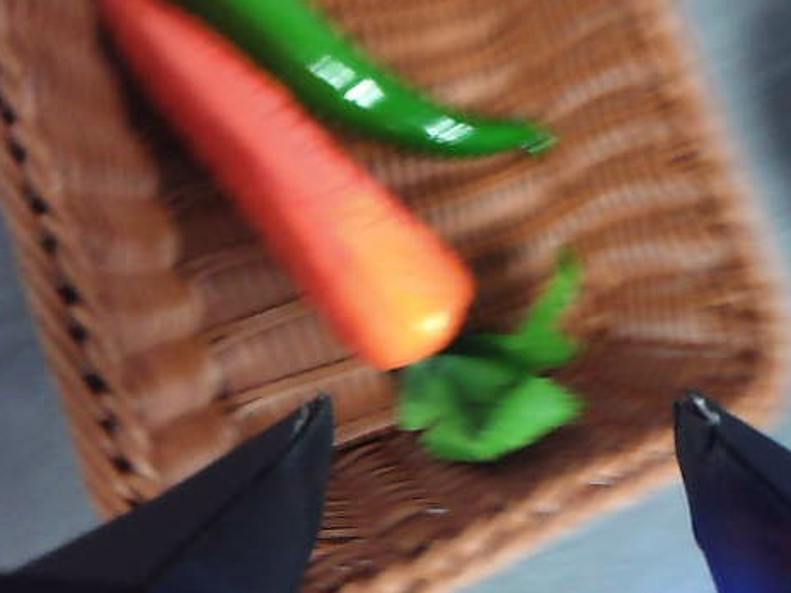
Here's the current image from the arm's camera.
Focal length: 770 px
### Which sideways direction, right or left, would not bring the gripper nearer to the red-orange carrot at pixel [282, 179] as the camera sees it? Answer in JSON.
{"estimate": "right"}

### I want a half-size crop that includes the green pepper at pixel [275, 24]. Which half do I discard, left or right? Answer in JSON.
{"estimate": "right"}

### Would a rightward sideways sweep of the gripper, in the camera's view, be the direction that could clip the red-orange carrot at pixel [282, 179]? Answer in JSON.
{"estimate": "no"}

